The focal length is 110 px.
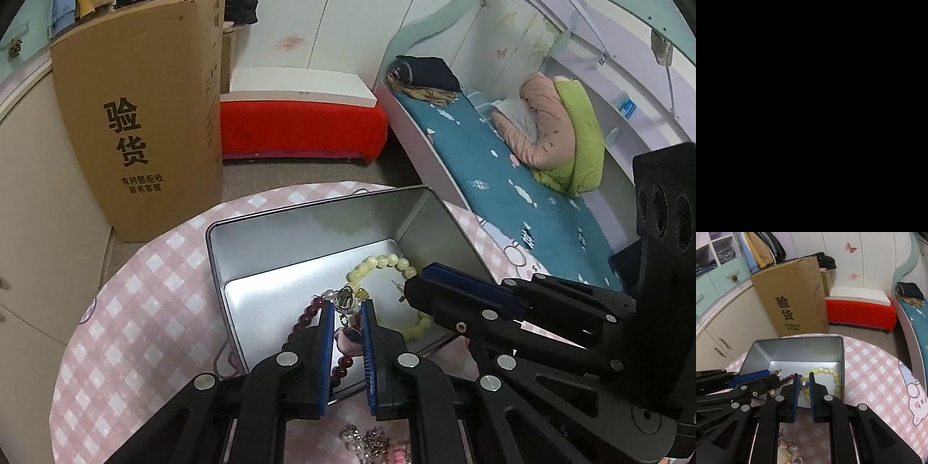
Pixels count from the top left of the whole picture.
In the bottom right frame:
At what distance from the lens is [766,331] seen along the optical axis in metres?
0.958

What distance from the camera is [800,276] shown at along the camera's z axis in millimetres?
553

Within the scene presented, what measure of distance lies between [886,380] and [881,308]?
1006 millimetres

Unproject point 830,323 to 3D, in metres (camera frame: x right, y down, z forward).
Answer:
(0.235, -0.298, 1.333)

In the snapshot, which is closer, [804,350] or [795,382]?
[795,382]

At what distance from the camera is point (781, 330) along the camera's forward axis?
1.033m

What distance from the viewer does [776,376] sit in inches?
4.94

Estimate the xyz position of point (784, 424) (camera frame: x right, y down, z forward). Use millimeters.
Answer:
(-41, 120, 140)

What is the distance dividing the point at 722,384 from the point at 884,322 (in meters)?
1.280

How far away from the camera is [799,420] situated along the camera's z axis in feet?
0.468

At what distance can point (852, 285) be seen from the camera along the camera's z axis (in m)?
1.117

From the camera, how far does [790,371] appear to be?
0.199m

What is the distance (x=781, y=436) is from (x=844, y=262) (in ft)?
4.631

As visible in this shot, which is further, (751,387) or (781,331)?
(781,331)

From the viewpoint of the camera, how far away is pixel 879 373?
16.4 centimetres

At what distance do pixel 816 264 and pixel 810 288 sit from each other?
0.882 ft

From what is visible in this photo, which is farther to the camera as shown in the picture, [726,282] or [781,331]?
[781,331]
